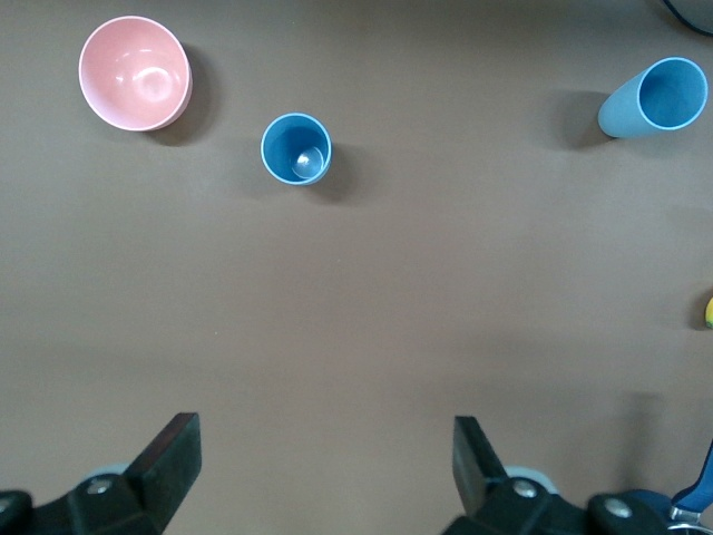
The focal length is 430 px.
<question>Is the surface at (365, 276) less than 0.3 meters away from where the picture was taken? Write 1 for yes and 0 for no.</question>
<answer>0</answer>
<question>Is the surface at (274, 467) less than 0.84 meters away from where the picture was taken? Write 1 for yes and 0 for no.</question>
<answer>1</answer>
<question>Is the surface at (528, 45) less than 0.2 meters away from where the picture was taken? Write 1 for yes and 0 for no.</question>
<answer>0</answer>
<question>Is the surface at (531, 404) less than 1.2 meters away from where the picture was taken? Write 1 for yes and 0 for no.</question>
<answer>1</answer>
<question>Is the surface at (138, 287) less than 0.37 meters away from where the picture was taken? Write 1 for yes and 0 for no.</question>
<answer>0</answer>
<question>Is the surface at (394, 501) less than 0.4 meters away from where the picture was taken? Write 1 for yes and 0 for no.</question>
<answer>0</answer>
